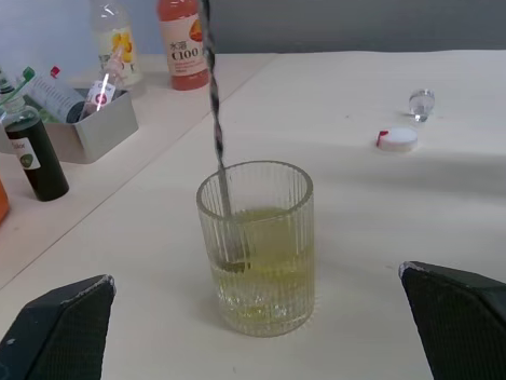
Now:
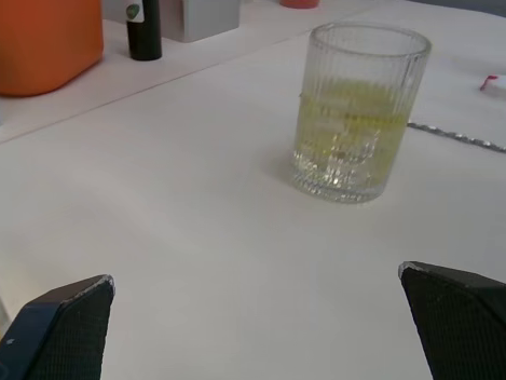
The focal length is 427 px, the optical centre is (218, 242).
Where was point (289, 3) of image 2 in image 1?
[182, 87]
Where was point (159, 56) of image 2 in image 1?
[66, 190]
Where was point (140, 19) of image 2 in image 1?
[36, 166]
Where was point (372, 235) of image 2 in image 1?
[314, 371]
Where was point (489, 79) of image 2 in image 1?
[381, 135]
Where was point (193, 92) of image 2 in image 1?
[108, 228]
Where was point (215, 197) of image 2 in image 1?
[152, 367]
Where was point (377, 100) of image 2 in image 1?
[278, 247]
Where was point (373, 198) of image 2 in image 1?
[306, 319]
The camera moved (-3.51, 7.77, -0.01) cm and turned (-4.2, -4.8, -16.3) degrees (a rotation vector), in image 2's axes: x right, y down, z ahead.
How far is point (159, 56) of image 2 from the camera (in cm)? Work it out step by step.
In image 1: (66, 190)
Lens distortion: small
Corrected for the turn = (66, 190) rotated by (4.2, 4.8, 16.3) degrees = (128, 125)
Disparity in y = 125 - 56 = 69 px
Pixels from centre = 125 - 242 = -117 px
Depth = (focal length * move down - pixels from centre * move ahead) / disparity = (427 * 7.77 - (-117) * (-0.01)) / 69 = (3317.79 - 1.17) / 69 = 3316.62 / 69 = 48.1 cm
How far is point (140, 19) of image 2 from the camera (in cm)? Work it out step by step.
In image 1: (36, 166)
Lens distortion: small
Corrected for the turn = (36, 166) rotated by (4.2, 4.8, 16.3) degrees = (106, 93)
Disparity in y = 93 - 19 = 74 px
Pixels from centre = 93 - 242 = -149 px
Depth = (focal length * move down - pixels from centre * move ahead) / disparity = (427 * 7.77 - (-149) * (-0.01)) / 74 = (3317.79 - 1.49) / 74 = 3316.3 / 74 = 44.8 cm
